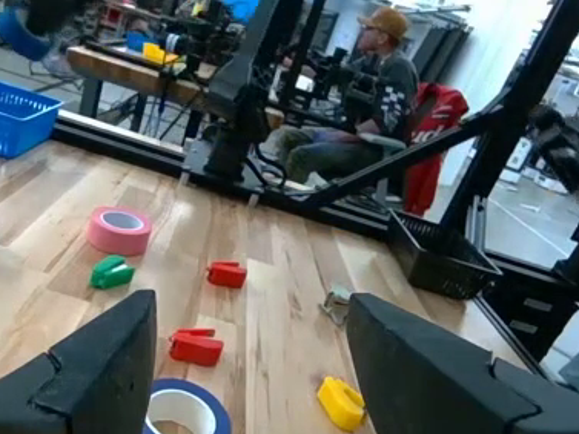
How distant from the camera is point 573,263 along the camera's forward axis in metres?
0.93

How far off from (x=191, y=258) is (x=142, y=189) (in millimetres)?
195

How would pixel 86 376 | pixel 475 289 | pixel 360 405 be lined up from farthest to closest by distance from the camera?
pixel 475 289, pixel 360 405, pixel 86 376

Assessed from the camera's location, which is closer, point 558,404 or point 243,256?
point 558,404

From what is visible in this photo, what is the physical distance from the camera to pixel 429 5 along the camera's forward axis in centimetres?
414.6

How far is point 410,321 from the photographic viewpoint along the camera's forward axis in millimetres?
92

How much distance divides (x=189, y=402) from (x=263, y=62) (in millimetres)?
537

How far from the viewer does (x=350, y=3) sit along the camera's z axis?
4.00 m

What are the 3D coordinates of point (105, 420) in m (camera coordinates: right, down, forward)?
(-0.025, 0.028, 0.065)

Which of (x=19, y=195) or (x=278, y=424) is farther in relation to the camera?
(x=19, y=195)

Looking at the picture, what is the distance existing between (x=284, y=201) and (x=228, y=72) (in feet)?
0.73

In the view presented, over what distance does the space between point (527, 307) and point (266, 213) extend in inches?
19.24

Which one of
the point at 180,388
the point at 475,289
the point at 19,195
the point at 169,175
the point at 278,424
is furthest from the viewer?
the point at 169,175

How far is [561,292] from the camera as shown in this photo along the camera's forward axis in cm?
90.9

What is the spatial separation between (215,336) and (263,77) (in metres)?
0.43

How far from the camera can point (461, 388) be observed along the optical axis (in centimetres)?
7.1

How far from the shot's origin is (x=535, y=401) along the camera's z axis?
6.6cm

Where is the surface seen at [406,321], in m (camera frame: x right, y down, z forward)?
(0.020, 0.019, 0.092)

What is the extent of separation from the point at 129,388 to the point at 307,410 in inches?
12.94

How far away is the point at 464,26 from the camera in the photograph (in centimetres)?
420.3

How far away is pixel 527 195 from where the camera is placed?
3800mm

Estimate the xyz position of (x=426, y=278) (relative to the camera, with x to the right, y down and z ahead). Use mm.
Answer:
(181, 84, 704)

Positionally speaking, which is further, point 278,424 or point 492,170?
point 492,170
